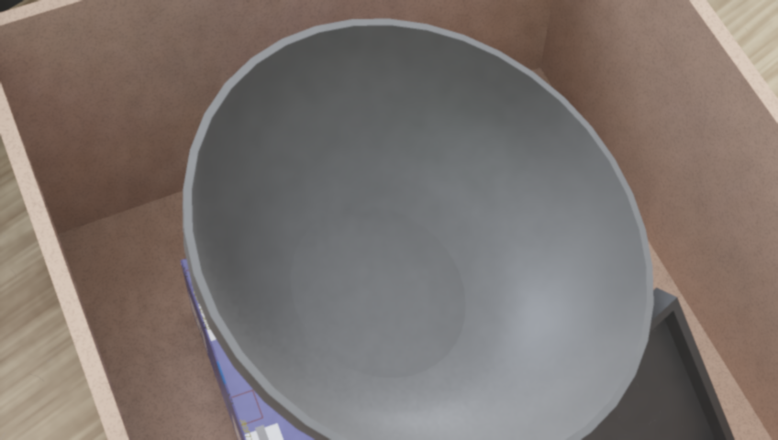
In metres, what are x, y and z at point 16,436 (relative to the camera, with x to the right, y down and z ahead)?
(-0.181, 0.106, 0.658)

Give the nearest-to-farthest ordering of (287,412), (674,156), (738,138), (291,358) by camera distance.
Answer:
(287,412) → (291,358) → (738,138) → (674,156)

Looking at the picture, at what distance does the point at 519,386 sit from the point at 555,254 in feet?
0.203

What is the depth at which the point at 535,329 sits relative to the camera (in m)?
0.560

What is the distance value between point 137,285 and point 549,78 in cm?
26.0

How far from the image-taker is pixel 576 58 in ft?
2.381

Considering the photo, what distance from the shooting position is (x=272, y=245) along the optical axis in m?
0.545

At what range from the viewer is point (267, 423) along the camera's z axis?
60.5cm

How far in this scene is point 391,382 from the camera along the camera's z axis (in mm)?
538

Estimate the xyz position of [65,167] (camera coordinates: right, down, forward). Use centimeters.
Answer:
(-16.1, -2.6, 67.2)

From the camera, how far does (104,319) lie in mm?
689

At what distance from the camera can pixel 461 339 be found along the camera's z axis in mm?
559

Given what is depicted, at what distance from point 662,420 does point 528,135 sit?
0.136 m

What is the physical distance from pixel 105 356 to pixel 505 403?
23.6 centimetres

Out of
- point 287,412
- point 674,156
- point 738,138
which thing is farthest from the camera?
point 674,156

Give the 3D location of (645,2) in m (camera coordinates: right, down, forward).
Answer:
(0.119, -0.101, 0.628)

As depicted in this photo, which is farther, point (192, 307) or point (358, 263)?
point (192, 307)

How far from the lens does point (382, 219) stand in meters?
0.571

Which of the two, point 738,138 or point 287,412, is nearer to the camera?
point 287,412

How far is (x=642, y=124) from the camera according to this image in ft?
2.219

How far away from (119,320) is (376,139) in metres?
0.194

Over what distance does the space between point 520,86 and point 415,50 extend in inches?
1.84
